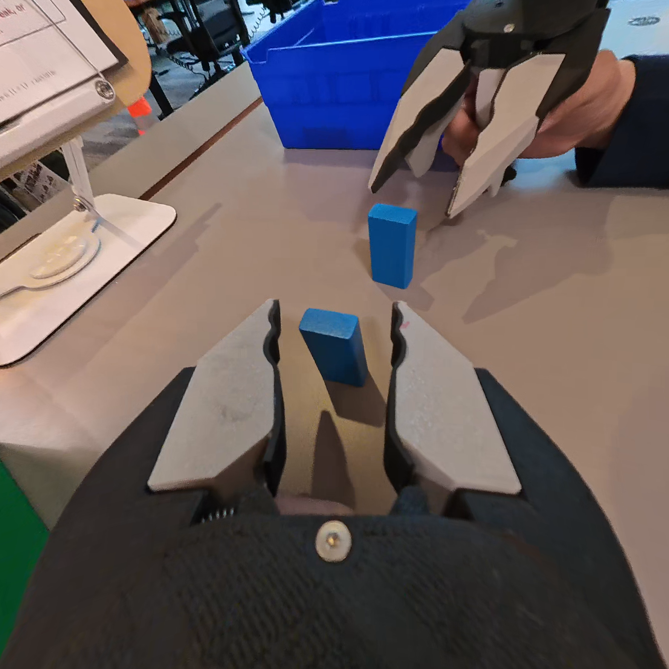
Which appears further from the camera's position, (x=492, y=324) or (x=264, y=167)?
(x=264, y=167)

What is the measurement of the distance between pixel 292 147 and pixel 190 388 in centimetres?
40.1

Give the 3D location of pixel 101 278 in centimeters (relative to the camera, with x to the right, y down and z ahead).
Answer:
(-23.3, -5.6, 30.4)

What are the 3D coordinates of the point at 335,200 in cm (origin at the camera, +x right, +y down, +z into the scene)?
(0.0, -14.1, 31.6)

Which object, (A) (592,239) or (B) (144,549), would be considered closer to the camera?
(B) (144,549)

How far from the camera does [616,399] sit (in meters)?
0.168

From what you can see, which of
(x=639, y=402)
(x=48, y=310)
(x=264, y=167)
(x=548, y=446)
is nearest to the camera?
(x=548, y=446)

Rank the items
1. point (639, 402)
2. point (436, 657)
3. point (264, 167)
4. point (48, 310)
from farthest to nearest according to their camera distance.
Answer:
point (264, 167) → point (48, 310) → point (639, 402) → point (436, 657)

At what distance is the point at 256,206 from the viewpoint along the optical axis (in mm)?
335

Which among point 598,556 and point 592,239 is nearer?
point 598,556

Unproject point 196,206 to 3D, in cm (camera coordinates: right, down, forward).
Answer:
(-16.3, -15.1, 35.5)

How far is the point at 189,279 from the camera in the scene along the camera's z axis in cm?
28.6

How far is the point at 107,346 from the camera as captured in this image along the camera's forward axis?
10.11 inches

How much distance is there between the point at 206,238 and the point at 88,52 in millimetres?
154

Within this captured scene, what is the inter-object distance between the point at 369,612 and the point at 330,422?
147 millimetres

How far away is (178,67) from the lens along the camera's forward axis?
11.816 ft

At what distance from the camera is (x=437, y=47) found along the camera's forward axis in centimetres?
19.4

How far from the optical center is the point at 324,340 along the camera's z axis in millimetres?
158

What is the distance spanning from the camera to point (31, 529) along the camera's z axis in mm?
170

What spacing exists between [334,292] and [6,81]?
0.261 meters

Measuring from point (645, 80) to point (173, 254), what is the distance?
0.405 meters

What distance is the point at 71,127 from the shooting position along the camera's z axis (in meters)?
0.224

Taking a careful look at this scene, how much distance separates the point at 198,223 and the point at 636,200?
40.7cm
